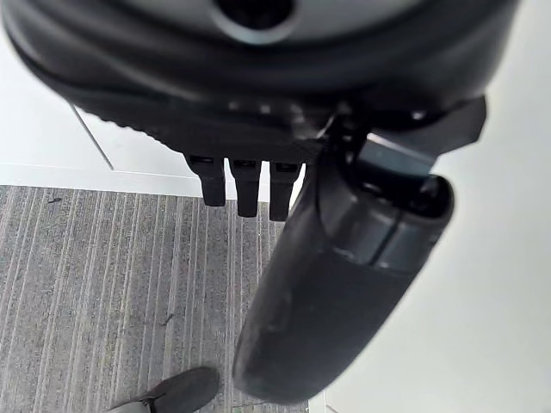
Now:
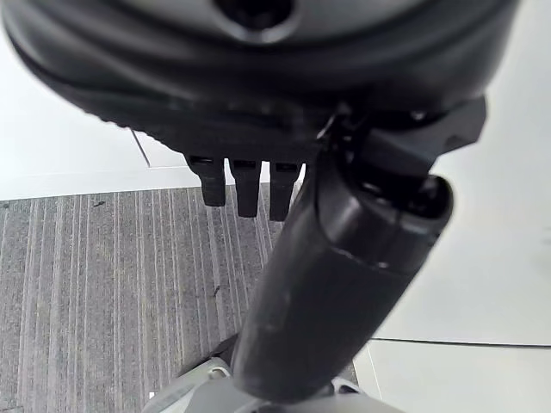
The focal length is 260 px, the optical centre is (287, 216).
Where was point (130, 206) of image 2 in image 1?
[89, 207]
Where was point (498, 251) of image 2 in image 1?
out of view
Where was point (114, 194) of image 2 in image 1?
[74, 192]
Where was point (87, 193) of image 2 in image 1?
[44, 186]
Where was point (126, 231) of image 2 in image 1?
[78, 235]
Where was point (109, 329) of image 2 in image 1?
[38, 348]
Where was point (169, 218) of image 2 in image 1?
[130, 228]
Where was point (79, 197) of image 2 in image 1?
[34, 190]
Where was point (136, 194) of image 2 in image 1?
[99, 194]
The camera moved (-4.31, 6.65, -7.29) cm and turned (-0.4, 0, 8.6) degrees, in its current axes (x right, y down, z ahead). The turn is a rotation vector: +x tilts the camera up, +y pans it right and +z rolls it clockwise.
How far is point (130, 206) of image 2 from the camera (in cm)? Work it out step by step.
In image 1: (89, 207)
Lens distortion: small
With the camera's turn undone = (89, 207) rotated by (0.4, 0, -8.6) degrees = (90, 235)
Disparity in x = 90 - 130 = -40 px
Pixels from centre = 90 - 287 = -197 px
Depth = (focal length · move right - pixels from centre · move ahead) / disparity = (260 · (-4.31) - (-197) · (-7.29)) / (-40) = (-1120.6 - 1436.13) / (-40) = -2556.73 / (-40) = 63.9 cm
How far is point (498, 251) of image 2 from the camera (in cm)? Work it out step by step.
In image 1: out of view, so can't triangulate
Depth by eye ≈ 22.8 cm
